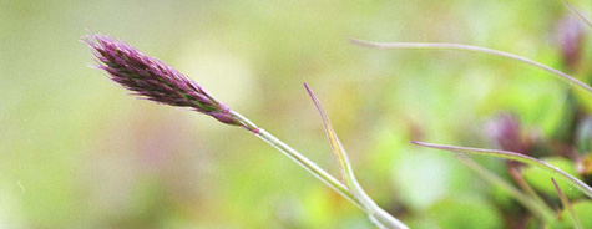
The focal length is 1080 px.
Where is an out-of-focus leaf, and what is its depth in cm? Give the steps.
Location: (510, 189)
Endpoints: (458, 154), (552, 218)
Size in pixels = sqrt((552 - 458)^2 + (218 - 154)^2) = 114 px
Physical size ≈ 2.2 cm
Depth = focal length * physical size / size in pixels = 1080 * 2.2 / 114 = 20.8 cm
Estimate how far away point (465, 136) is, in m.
0.263
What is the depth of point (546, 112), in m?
0.243
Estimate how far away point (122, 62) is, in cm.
17.7
